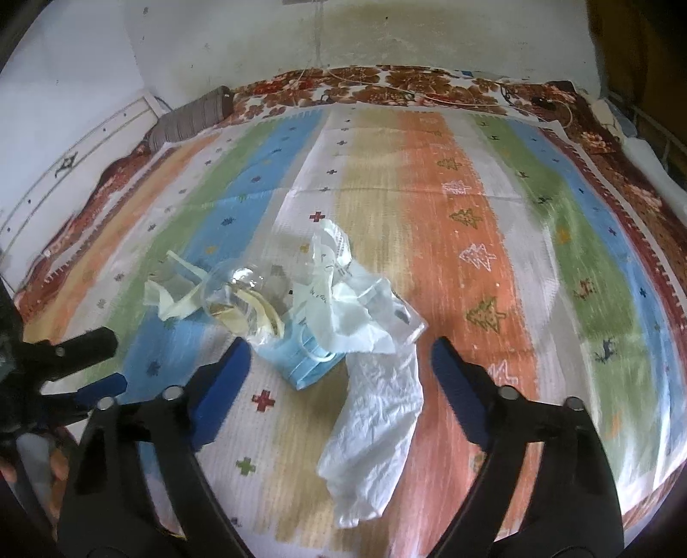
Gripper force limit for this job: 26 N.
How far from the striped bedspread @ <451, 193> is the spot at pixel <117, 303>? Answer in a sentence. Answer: A straight line from the spot at pixel <117, 303> to the striped bedspread @ <451, 193> would be 0.517 m long.
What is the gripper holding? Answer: The gripper's jaws are open and don't appear to be holding anything.
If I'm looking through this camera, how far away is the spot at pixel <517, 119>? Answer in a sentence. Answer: The spot at pixel <517, 119> appears at a camera distance of 0.529 m.
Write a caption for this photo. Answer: A gripper reaches over crumpled litter on a colourful striped cloth.
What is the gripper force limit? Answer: 26 N
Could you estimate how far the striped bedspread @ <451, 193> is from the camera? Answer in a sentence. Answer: From where the picture was taken, the striped bedspread @ <451, 193> is about 0.335 m away.
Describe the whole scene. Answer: A cloth with wide coloured stripes and small printed trees, animals and crosses covers a bed-like surface, with a brown patterned fabric showing around its edges. Crumpled white pieces, a clear plastic item and a light blue item lie in a pile near the middle. Black gripper jaws with blue pads come in from the bottom, and pale walls stand behind.
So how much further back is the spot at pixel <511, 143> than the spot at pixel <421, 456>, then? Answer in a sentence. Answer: Along the viewing axis, the spot at pixel <511, 143> lies beyond the spot at pixel <421, 456> by 0.287 m.
